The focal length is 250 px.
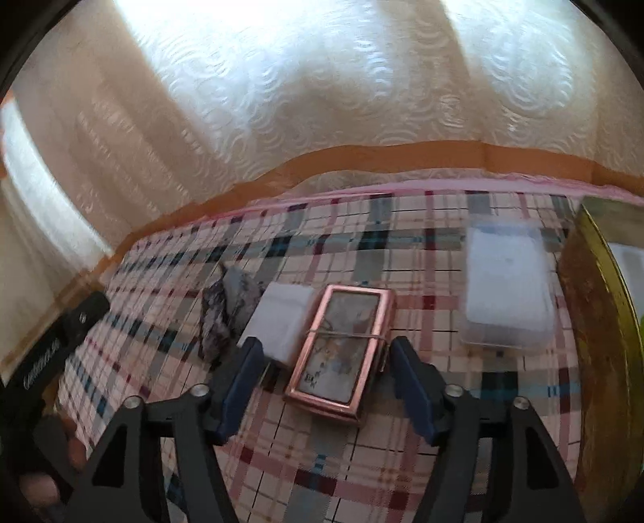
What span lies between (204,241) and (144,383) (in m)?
0.185

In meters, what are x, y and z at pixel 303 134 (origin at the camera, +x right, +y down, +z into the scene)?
(-0.024, -0.157, 0.238)

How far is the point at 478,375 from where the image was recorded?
0.326ft

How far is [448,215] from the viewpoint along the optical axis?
174 mm

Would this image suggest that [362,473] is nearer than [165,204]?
Yes

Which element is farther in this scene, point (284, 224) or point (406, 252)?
point (284, 224)

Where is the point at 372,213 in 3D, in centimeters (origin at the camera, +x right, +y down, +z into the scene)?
(4.0, -5.5, 20.4)

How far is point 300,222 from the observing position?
0.761 feet

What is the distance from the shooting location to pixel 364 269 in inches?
6.66

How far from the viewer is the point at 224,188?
0.279 meters

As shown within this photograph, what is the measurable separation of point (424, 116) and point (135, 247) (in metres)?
0.548

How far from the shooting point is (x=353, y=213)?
212 mm

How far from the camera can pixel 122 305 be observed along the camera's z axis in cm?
27.6

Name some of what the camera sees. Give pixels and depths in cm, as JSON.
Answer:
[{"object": "white box", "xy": [278, 318], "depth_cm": 13.6}, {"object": "rose-gold case", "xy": [340, 348], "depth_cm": 11.7}, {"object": "plaid worktop", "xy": [362, 475], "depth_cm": 8.7}]

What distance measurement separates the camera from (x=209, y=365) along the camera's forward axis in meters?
0.157

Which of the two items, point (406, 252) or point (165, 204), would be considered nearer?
point (406, 252)

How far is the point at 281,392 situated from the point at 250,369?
45 millimetres

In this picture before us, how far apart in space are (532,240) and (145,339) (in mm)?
340
